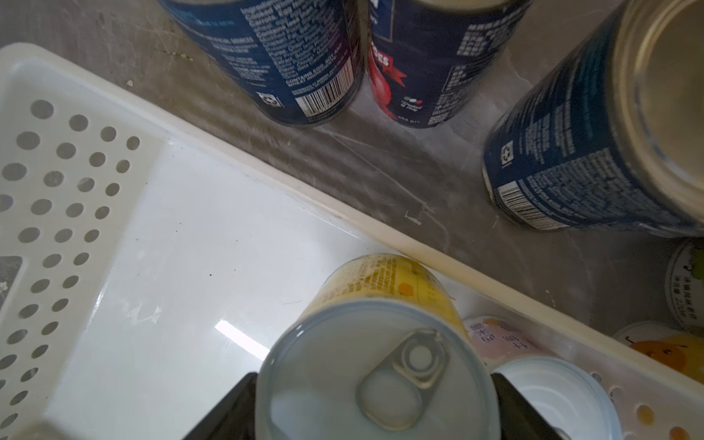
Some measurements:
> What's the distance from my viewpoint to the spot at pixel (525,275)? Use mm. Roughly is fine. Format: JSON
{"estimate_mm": 186}
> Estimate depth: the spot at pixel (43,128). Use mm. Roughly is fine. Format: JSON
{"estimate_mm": 144}
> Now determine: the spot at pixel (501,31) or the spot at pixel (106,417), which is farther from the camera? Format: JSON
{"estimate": "spot at pixel (106,417)"}
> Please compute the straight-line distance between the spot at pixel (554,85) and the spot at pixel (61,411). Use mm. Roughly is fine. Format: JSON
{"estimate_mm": 348}
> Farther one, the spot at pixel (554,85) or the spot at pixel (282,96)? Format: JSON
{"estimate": "spot at pixel (282,96)"}
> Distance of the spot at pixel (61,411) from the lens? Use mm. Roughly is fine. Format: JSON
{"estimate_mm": 206}
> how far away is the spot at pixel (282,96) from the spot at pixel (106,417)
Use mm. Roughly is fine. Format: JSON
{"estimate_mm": 239}
